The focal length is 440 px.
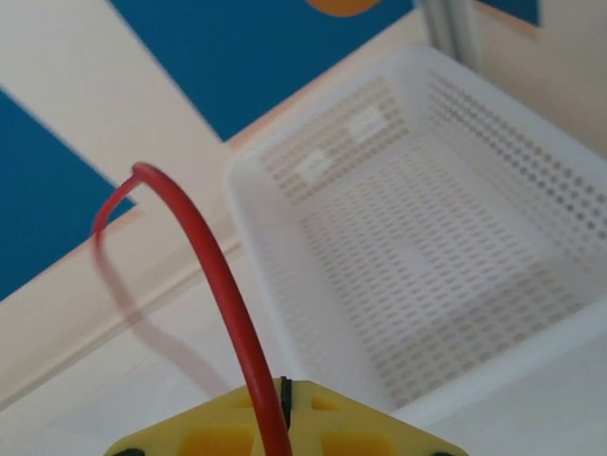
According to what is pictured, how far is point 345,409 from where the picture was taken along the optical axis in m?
0.077

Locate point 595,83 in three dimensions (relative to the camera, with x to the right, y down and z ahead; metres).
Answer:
(0.227, -0.112, 0.357)

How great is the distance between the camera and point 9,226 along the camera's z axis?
0.466 meters

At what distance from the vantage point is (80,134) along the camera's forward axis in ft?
1.419

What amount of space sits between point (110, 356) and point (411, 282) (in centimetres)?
40.4

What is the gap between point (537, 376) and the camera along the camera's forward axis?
1.134ft

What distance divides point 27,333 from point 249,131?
40.7 cm

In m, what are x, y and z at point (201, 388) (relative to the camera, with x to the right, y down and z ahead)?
(-0.113, 0.177, 0.476)

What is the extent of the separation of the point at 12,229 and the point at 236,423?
0.507 m

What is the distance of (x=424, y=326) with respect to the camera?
40.3cm

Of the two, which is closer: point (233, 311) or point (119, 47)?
point (233, 311)

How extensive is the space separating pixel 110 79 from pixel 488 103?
0.345 meters

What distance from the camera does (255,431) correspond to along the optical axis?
6.9 centimetres

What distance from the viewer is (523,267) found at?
395 millimetres

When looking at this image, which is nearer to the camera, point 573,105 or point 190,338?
point 573,105

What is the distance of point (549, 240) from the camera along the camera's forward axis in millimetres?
385

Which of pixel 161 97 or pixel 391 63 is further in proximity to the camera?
pixel 391 63

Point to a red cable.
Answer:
(227, 302)
